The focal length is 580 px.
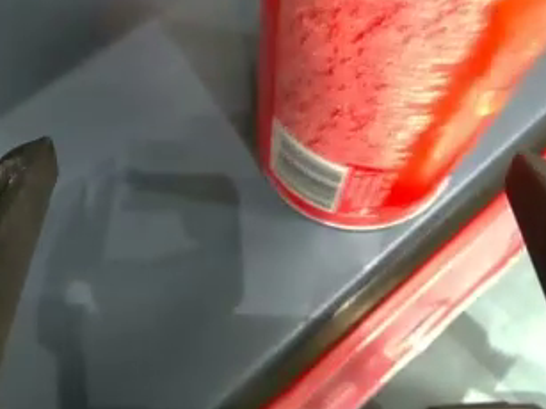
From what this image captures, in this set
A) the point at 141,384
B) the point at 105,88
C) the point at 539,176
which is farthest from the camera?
the point at 105,88

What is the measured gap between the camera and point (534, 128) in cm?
20.1

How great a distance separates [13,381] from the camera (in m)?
0.161

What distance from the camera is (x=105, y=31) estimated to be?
20.7cm

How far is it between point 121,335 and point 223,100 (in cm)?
8.4

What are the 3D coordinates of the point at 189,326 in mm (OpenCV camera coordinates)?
(-25, 36, 171)

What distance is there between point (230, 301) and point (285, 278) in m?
0.018

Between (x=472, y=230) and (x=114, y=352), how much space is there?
0.114m

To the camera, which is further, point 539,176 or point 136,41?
point 136,41

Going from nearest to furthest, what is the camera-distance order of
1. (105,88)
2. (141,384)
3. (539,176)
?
1. (539,176)
2. (141,384)
3. (105,88)

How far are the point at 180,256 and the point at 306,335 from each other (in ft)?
0.147

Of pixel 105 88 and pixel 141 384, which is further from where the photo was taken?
pixel 105 88

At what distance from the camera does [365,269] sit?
0.182 metres

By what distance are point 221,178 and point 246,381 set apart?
63mm

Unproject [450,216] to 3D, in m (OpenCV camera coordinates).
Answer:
(0.056, 0.004, 0.190)

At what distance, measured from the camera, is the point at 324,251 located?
0.598ft

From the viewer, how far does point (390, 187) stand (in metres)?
0.156

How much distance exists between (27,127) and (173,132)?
0.049 meters

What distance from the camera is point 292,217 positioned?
0.608 ft

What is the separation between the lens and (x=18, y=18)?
20.7 centimetres

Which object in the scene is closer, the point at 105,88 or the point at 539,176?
the point at 539,176

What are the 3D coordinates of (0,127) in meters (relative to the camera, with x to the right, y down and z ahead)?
(-0.092, -0.026, 0.190)

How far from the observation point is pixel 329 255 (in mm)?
182
